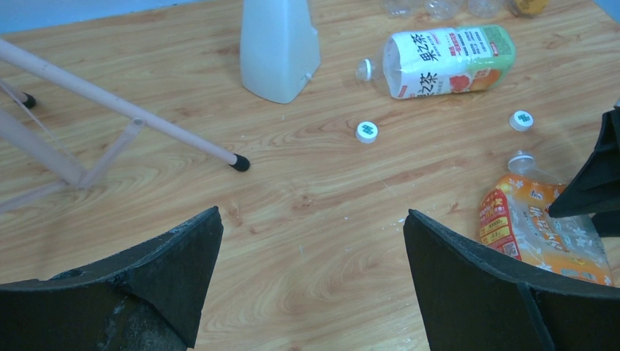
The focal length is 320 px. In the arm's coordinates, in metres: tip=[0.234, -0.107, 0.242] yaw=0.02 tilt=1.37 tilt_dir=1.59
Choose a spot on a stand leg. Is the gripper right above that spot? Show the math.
Stand leg: at (61, 77)
Going straight down, the gripper lands at: (306, 290)
Gap right in the picture ~ -0.190 m
Gap up in the picture ~ 0.121 m
Picture right, in the arm's axes = (cos(yaw), sin(yaw)) = (cos(0.02), sin(0.02)) = (1.000, 0.020)
Picture up, in the arm's axes = (-sin(yaw), cos(yaw)) = (-0.020, 1.000)
Move = gap right * picture right + gap up * picture up = -0.190 * (1.000, 0.020) + 0.121 * (-0.020, 1.000) = (-0.192, 0.117) m
Target = tip + move = (0.234, -0.107) + (-0.192, 0.117) = (0.042, 0.010) m
Length of the move = sqrt((-0.192)**2 + 0.117**2) = 0.225 m
Lined up (within 0.02 m)? 0.225 >= 0.02, so no
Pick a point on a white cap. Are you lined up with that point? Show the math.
White cap: at (367, 131)
Going straight down, the gripper lands at: (306, 290)
Gap right in the picture ~ 0.080 m
Gap up in the picture ~ 0.211 m
Picture right, in the arm's axes = (cos(yaw), sin(yaw)) = (cos(0.02), sin(0.02)) = (1.000, 0.020)
Picture up, in the arm's axes = (-sin(yaw), cos(yaw)) = (-0.020, 1.000)
Move = gap right * picture right + gap up * picture up = 0.080 * (1.000, 0.020) + 0.211 * (-0.020, 1.000) = (0.076, 0.213) m
Target = tip + move = (0.234, -0.107) + (0.076, 0.213) = (0.310, 0.106) m
Length of the move = sqrt(0.076**2 + 0.213**2) = 0.226 m
Lined up (within 0.02 m)? 0.226 >= 0.02, so no
